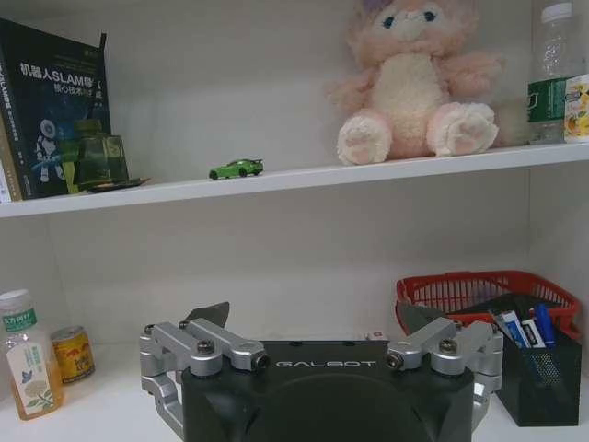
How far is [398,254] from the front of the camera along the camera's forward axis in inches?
27.50

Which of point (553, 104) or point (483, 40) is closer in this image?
point (553, 104)

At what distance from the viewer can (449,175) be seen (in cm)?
65.9

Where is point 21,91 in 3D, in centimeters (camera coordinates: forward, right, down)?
(53.5, -41.0, -20.0)

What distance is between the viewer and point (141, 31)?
665mm

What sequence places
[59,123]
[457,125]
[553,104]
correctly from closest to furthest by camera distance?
[457,125] → [553,104] → [59,123]

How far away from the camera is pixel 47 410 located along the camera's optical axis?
1.918ft

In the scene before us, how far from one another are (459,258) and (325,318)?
0.940 feet

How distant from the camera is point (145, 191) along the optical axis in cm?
47.5

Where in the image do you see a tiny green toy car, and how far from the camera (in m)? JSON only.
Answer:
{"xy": [236, 168], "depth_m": 0.506}

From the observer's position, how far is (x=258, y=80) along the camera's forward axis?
0.66 metres

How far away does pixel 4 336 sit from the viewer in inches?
25.35

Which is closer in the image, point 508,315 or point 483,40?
point 508,315

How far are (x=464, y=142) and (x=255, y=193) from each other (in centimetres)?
39.0

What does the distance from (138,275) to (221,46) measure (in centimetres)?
48.9

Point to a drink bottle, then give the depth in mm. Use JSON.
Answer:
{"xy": [28, 364], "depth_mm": 561}

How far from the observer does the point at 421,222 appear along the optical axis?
68.2 cm

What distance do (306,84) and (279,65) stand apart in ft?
0.20

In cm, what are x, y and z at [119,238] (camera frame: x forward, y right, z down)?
(75.5, -37.2, 2.8)
